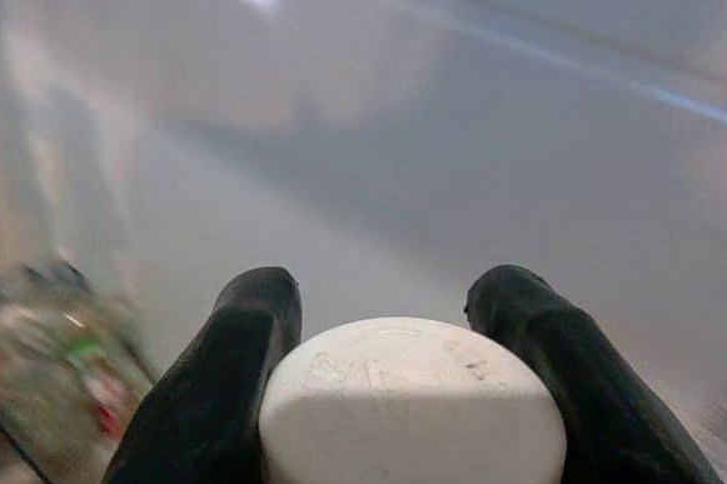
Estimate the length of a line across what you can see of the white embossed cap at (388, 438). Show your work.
True span ≈ 3.7 cm
Edge pixels: (262, 438), (564, 438)
Span in the image = 564 − 262 = 302 px
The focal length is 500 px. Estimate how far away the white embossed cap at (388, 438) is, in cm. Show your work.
Distance from the camera = focal length × true span / span in the image = 500 × 3.7 / 302 = 6.1 cm
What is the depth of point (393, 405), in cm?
6.3
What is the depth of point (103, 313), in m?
0.413
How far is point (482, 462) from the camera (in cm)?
5.7
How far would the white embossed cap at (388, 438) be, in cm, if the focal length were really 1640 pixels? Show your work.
Distance from the camera = focal length × true span / span in the image = 1640 × 3.7 / 302 = 20.1 cm
